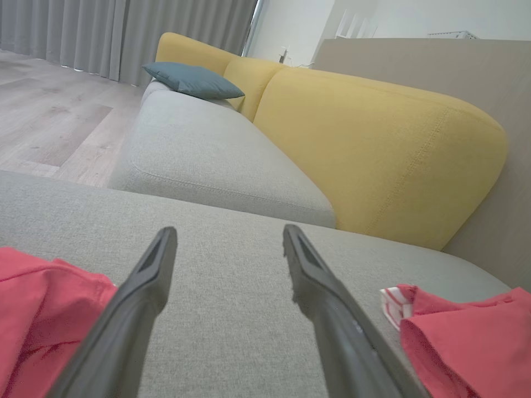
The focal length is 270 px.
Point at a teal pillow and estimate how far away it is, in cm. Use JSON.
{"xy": [191, 80], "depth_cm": 150.6}
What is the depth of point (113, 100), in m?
2.324
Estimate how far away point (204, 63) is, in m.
2.512
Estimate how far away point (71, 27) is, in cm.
284.9
